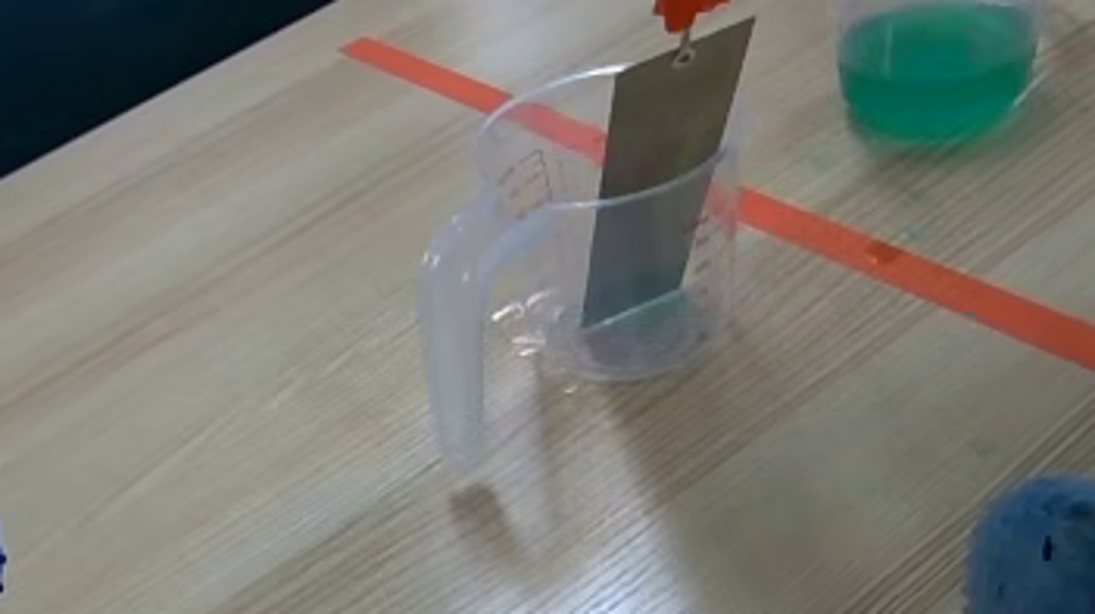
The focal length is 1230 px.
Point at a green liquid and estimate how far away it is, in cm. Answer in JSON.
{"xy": [928, 70], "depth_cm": 48.2}
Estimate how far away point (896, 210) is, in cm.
47.7
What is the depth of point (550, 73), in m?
0.632
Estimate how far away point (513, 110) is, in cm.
44.7
